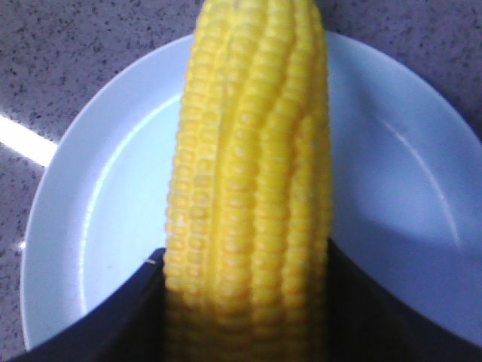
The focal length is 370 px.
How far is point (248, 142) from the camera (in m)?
0.097
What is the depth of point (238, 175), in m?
0.095
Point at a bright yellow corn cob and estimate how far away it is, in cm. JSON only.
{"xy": [250, 207], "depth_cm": 9.4}
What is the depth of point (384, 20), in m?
0.149
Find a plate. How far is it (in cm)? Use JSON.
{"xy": [407, 154], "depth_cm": 13.3}
